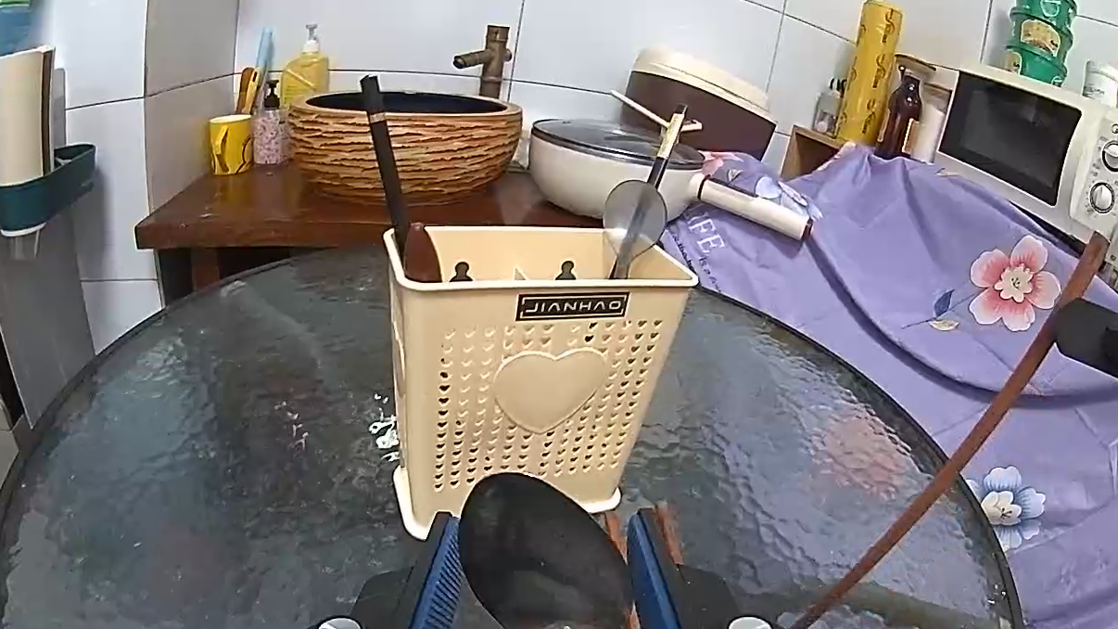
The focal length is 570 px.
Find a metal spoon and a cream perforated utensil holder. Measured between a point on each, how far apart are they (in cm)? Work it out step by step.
Metal spoon: pixel (540, 571), depth ≈ 12.3 cm
Cream perforated utensil holder: pixel (540, 386), depth ≈ 26.9 cm
Difference across the image ≈ 4.0 cm
Depth difference = 26.9 − 12.3 = 14.6 cm
Straight-line distance = √(difference across the image² + depth difference²) = √(4.0² + 14.6²) = 15.1 cm
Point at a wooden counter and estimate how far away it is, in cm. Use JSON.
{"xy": [253, 219], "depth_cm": 69.7}
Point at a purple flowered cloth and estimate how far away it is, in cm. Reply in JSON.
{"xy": [967, 312], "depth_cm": 70.3}
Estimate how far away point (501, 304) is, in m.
0.24
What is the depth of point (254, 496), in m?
0.31
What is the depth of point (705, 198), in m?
0.82
